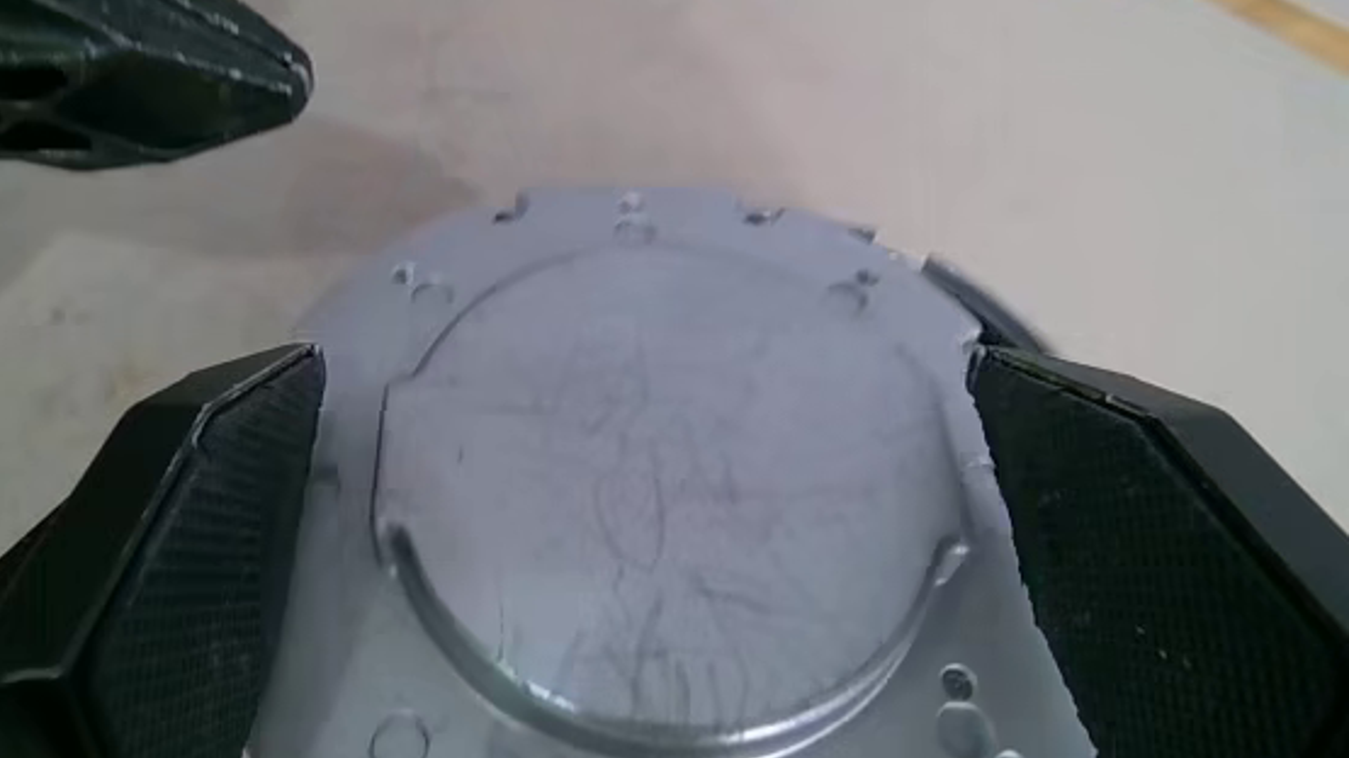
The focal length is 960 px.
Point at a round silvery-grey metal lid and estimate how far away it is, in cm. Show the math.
Position in the image: (659, 591)
Edges: (305, 531), (1005, 533)
Span in the image = √((1005 − 305)² + (533 − 531)²) = 700 px
Physical span ≈ 6.8 cm
Depth = focal length × physical span ÷ span in the image = 960 × 6.8 ÷ 700 = 9.3 cm
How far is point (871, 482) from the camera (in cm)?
9.3
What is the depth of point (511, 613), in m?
0.083
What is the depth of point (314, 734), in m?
0.082
